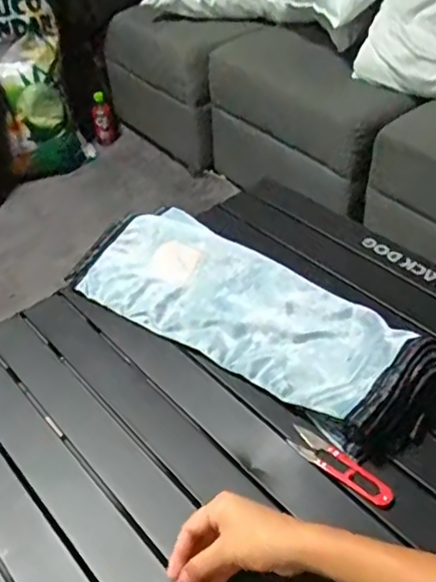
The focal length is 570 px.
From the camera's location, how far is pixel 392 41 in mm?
1197

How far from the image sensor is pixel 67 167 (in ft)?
6.017

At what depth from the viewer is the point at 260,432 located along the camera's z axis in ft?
1.988

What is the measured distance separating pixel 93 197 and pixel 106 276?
3.247 feet

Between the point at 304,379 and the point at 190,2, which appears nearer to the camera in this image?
the point at 304,379

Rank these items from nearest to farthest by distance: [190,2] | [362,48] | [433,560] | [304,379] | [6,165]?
[433,560]
[304,379]
[362,48]
[190,2]
[6,165]

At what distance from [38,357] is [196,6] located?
1204mm

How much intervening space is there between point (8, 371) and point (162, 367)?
0.622 ft

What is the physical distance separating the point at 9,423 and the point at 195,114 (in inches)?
46.14

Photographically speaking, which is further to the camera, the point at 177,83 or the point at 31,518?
the point at 177,83

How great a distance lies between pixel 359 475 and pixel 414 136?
0.755 metres

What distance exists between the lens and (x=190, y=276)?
2.493 feet

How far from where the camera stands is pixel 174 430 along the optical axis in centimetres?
61.5

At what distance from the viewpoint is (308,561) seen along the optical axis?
1.388 ft

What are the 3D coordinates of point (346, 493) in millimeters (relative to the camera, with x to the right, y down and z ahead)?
(125, 198, 548)

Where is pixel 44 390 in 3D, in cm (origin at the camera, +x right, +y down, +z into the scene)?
(-20.5, 11.7, 66.2)

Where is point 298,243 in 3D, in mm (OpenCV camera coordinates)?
(117, -68, 845)

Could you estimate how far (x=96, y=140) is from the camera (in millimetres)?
1905

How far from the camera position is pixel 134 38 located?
1623mm

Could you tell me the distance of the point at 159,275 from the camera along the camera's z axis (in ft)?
2.539

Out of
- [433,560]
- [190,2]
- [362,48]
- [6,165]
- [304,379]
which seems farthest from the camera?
[6,165]

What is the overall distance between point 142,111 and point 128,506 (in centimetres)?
143.1

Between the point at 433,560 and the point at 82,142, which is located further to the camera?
the point at 82,142
